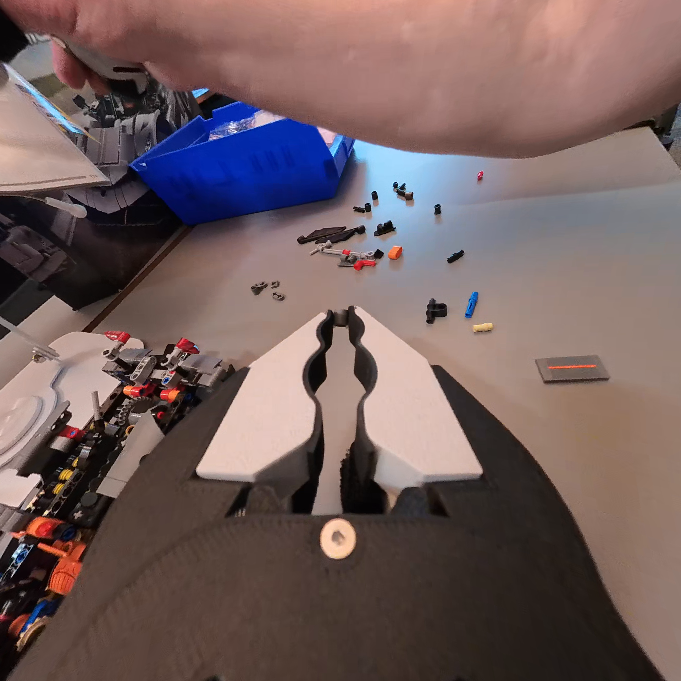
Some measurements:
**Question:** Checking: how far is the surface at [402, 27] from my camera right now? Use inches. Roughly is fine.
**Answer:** 7

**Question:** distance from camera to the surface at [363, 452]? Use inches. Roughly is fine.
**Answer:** 3

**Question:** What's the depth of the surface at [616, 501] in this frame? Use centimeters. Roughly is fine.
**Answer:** 13

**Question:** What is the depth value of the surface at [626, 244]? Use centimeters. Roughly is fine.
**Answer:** 22

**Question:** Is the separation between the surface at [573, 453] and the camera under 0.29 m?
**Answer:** yep

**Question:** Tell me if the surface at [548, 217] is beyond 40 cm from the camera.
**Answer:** nope

